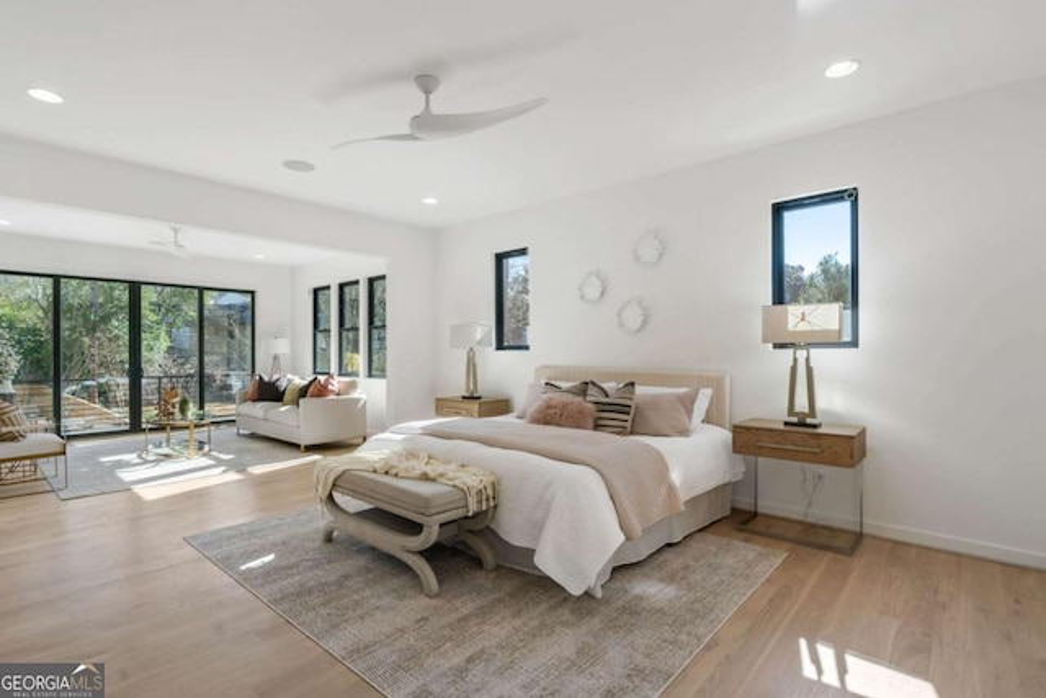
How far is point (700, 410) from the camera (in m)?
3.939
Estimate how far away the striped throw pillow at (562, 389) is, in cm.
409.8
